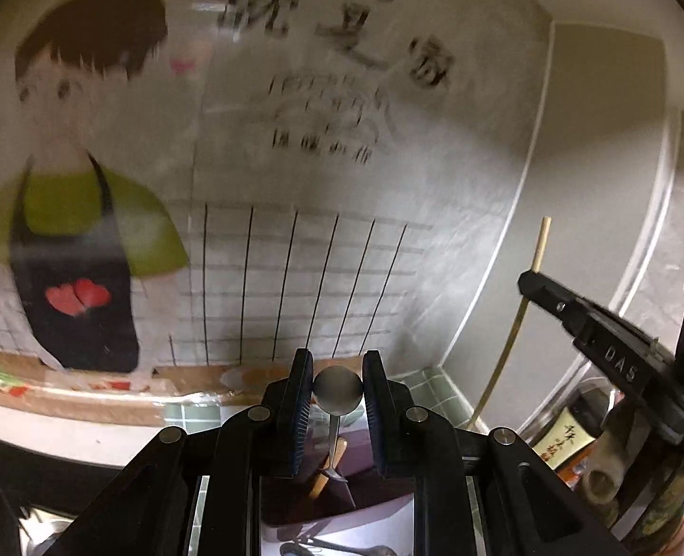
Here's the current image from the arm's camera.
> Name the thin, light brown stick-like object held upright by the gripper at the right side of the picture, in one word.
Chopstick
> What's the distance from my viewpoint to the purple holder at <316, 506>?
I'd estimate 22.8 centimetres.
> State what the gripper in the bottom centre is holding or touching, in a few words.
A metal utensil with a rounded end
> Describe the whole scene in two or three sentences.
Black grippers are working in a kitchen corner, above a purple container with utensils in it. The wall behind has a cartoon figure in a green top and black apron, along with dark Chinese characters and a grid pattern. Pale green tiles and a few bottles or packages can be seen around the edges.
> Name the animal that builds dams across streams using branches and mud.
The beaver
